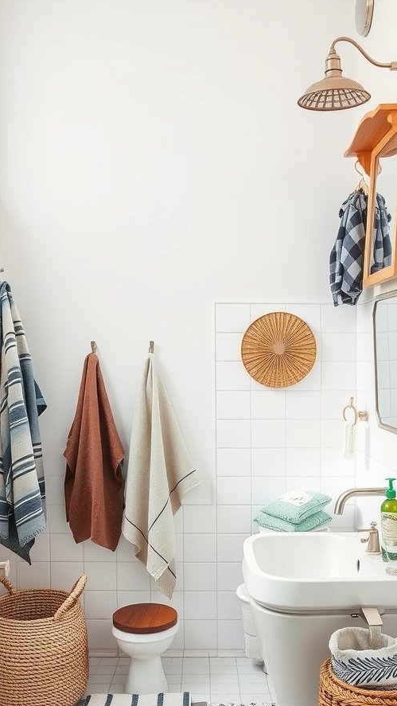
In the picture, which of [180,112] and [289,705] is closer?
[289,705]

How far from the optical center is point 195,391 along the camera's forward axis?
9.58 ft

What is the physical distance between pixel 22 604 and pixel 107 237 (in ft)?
5.03

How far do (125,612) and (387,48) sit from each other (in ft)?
7.43

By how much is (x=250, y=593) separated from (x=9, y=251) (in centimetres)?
172

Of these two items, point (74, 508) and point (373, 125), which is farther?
point (74, 508)

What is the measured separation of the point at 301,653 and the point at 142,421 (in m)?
1.17

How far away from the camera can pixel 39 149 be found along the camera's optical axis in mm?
2928

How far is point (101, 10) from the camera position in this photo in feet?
9.57

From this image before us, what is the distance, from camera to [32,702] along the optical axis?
240 cm

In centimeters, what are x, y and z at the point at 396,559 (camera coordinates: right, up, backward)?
(58, -61, -203)

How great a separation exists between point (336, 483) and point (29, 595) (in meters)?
1.34

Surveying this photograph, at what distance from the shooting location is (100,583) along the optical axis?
2.93 metres

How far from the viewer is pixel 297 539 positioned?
2.42 m

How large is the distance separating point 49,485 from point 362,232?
1635 millimetres

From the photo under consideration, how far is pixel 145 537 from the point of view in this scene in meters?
2.85

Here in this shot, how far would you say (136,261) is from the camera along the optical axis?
2.92 m

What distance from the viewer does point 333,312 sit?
2.91 meters

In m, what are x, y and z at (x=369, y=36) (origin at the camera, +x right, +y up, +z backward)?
(0.64, 1.18, -2.60)

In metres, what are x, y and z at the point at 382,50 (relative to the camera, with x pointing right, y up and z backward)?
(0.64, 1.05, -2.41)
